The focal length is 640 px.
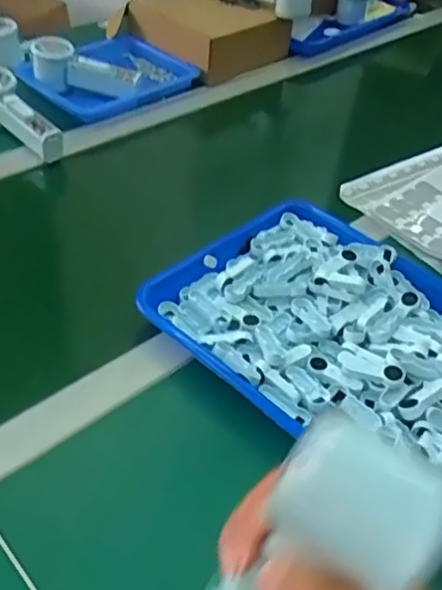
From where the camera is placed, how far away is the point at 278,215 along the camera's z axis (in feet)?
2.21

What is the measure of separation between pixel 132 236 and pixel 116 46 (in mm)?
350

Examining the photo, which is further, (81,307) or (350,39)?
(81,307)

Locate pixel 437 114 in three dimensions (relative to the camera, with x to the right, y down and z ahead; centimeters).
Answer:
(55.0, -45.8, 161.6)

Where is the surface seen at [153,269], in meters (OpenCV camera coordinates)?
(-0.130, -0.049, 1.225)

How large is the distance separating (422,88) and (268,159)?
1.896ft

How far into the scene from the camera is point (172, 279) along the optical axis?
59.6cm

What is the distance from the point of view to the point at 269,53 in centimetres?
95.8

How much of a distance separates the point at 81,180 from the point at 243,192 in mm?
310

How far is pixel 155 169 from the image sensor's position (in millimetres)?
1052

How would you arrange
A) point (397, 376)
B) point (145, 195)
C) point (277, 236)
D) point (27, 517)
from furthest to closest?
point (145, 195), point (277, 236), point (397, 376), point (27, 517)

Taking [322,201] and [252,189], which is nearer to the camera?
[252,189]

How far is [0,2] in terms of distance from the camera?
4.132 ft

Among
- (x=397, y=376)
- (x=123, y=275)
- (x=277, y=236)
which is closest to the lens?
(x=397, y=376)

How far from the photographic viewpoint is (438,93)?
5.069 ft

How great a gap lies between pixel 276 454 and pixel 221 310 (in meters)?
0.14

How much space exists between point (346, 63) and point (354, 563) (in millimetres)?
1101

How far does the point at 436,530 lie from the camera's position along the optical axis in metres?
0.26

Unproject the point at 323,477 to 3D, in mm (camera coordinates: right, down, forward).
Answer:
(44, 78, 276)

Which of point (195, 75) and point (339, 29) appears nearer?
point (195, 75)

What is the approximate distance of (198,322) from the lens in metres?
0.58

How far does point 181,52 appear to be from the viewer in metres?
0.90

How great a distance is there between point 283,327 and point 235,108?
53.2 cm
